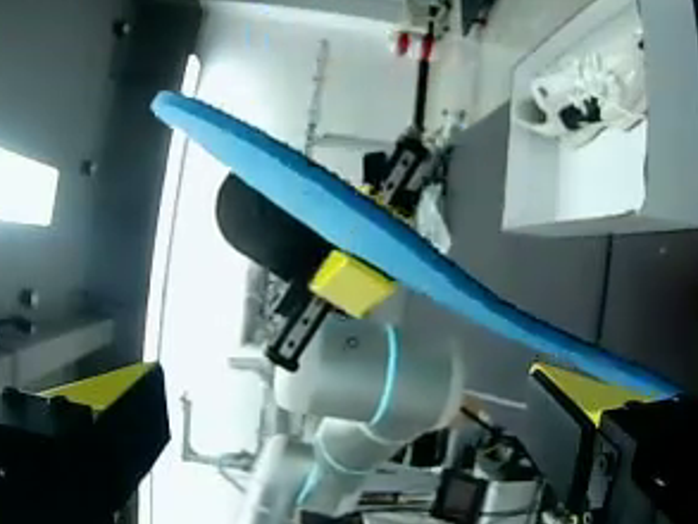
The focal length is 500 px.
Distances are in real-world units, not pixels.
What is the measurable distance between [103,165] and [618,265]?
16.463 feet

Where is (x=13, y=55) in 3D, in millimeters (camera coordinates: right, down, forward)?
(-2449, -1399, 2830)

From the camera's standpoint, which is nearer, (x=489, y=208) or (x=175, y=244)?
(x=489, y=208)

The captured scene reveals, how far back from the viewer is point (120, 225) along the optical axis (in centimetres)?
471.2

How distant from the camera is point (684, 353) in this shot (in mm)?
473

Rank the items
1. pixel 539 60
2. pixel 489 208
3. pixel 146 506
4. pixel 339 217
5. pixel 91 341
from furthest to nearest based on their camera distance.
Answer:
pixel 146 506, pixel 91 341, pixel 489 208, pixel 539 60, pixel 339 217

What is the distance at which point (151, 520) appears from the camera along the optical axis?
468.8cm

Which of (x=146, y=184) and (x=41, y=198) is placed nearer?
(x=41, y=198)

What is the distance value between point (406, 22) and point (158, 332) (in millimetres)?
4097

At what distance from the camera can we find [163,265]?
4.774 m

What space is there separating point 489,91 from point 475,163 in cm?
241.2

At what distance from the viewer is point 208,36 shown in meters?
4.802

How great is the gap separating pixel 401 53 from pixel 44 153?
3.670 metres

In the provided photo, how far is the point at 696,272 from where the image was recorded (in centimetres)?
46.9

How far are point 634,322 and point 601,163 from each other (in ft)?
0.837

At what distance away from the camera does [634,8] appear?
50.0cm

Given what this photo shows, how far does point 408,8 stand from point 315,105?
1.754 m

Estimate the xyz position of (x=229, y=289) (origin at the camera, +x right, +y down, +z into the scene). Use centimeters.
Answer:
(-115.4, 27.9, 481.9)

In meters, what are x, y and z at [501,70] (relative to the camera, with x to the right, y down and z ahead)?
(1.065, -1.308, 3.204)

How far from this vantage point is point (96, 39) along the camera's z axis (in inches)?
157.37

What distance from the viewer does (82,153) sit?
13.952ft

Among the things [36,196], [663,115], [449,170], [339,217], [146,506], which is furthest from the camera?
[146,506]

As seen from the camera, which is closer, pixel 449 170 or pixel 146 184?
pixel 449 170
